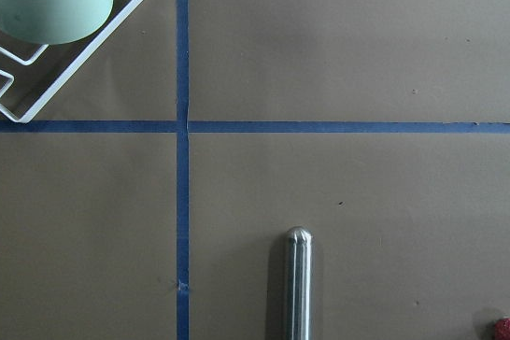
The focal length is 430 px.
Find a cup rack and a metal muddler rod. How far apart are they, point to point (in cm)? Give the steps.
Cup rack: at (27, 73), depth ≈ 34.5 cm
Metal muddler rod: at (299, 239), depth ≈ 36.1 cm
Offset across the image ≈ 25.6 cm
Depth offset = 36.1 - 34.5 = 1.6 cm
Distance = sqrt(offset across the image^2 + depth offset^2) = sqrt(25.6^2 + 1.6^2) = 25.6 cm
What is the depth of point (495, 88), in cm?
40.4
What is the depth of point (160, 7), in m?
0.36
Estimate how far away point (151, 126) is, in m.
0.36
